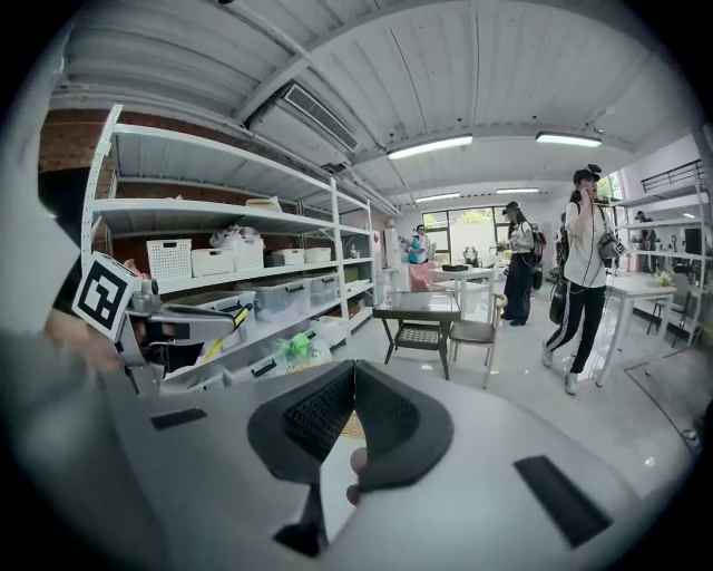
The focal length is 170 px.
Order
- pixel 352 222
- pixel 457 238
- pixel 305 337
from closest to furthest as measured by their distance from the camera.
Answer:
pixel 305 337
pixel 352 222
pixel 457 238

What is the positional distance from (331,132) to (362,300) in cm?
245.6

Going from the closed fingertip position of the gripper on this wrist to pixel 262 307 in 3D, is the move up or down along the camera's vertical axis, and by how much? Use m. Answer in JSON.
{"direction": "down", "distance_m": 0.128}

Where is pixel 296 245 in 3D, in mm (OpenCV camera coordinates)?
(-779, -486, 2120)

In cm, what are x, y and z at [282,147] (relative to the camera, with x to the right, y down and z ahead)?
(-96.0, -175.7, 174.7)

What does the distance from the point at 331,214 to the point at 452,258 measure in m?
4.37

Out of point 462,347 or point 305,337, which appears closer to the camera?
point 305,337

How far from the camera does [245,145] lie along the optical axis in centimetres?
139.0

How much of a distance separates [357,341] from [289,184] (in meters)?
1.96

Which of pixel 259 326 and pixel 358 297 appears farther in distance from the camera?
pixel 358 297

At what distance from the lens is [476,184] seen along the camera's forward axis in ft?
10.79

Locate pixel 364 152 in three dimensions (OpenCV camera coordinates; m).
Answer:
(0.150, -2.284, 2.520)

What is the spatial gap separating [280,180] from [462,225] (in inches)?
213.97

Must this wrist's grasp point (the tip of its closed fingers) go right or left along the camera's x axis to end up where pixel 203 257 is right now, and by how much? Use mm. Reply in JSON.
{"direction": "left", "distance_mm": 829}

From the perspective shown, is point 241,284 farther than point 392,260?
No

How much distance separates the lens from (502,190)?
3.06 metres

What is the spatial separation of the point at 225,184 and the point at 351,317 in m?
2.18

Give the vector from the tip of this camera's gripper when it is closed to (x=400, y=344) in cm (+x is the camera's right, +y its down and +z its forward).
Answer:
(36.2, 43.8, 118.1)

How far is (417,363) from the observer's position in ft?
4.90

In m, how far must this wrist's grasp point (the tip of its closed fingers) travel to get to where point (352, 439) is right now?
0.33

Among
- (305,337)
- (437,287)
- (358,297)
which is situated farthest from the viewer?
(358,297)

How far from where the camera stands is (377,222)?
471.9 cm

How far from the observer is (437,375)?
127.5 centimetres

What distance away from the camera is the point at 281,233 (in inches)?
73.54

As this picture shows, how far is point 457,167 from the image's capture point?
2933mm

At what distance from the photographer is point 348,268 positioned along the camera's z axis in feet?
8.54

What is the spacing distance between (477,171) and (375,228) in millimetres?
2940
